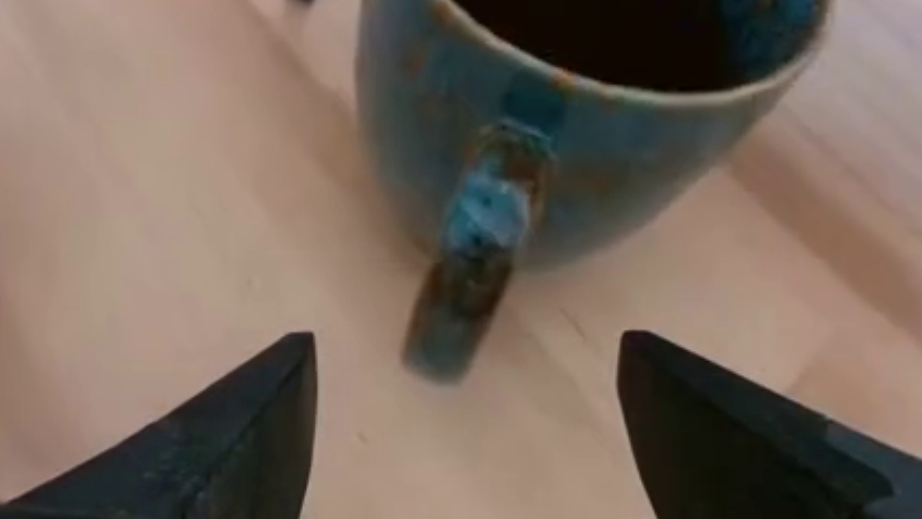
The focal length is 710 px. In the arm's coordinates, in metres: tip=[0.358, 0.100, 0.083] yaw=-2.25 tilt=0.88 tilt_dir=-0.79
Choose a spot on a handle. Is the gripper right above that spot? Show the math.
Handle: at (486, 263)
Where the gripper would land: (397, 479)
Gap right in the picture ~ 0.003 m
Gap up in the picture ~ 0.018 m
Picture right, in the arm's axes = (cos(yaw), sin(yaw)) = (cos(-2.25), sin(-2.25)) = (-0.628, -0.778)
Picture up, in the arm's axes = (-sin(yaw), cos(yaw)) = (0.778, -0.628)
Move = gap right * picture right + gap up * picture up = 0.003 * (-0.628, -0.778) + 0.018 * (0.778, -0.628) = (0.012, -0.014) m
Goal = tip + move = (0.358, 0.100) + (0.012, -0.014) = (0.370, 0.086) m
Length of the move = sqrt(0.012**2 + (-0.014)**2) = 0.018 m
Lined up (within 0.02 m)? 0.018 < 0.02, so yes
